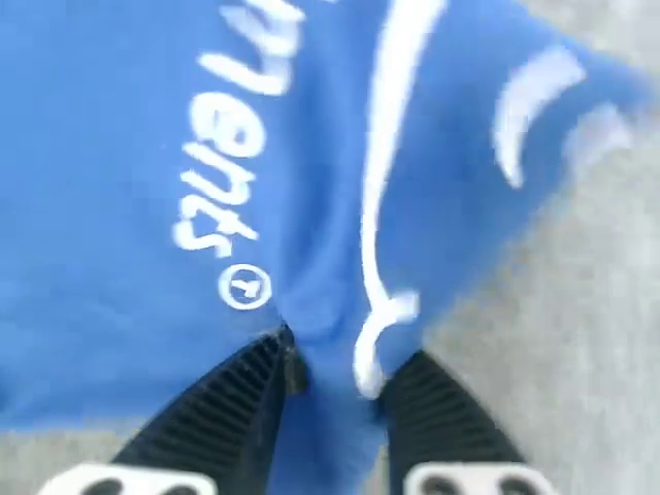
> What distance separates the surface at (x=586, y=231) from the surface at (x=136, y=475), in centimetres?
15 centimetres
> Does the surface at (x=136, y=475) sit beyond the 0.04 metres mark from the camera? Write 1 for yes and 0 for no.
1
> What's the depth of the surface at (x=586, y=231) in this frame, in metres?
0.16 metres
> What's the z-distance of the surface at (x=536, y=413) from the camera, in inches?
7 inches
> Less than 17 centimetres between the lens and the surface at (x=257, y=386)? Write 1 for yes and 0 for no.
1
